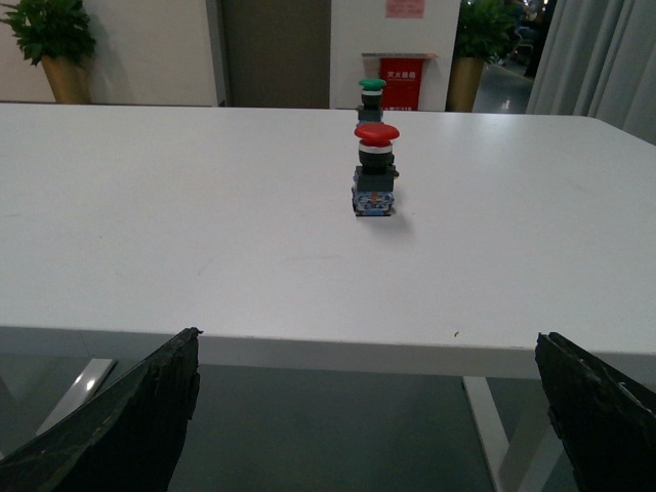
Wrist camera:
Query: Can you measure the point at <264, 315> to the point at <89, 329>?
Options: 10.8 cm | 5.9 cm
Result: 10.8 cm
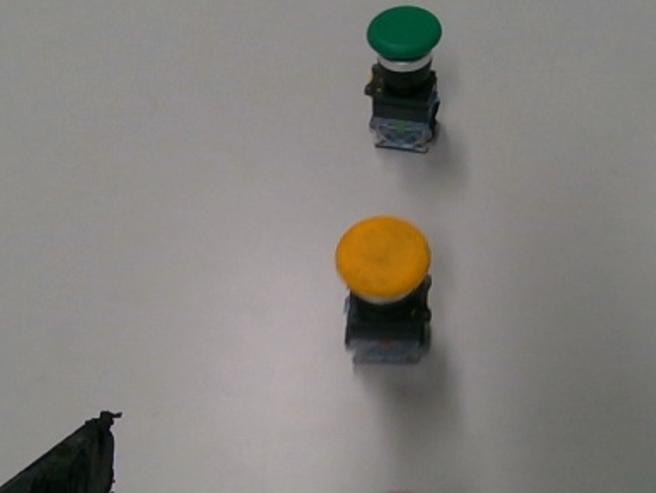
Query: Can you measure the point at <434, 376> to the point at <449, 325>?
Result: 2.8 cm
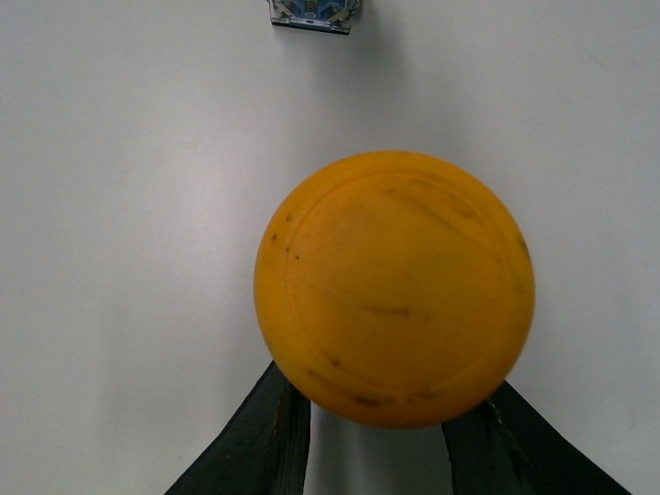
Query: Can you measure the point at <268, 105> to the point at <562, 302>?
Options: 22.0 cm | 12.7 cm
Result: 12.7 cm
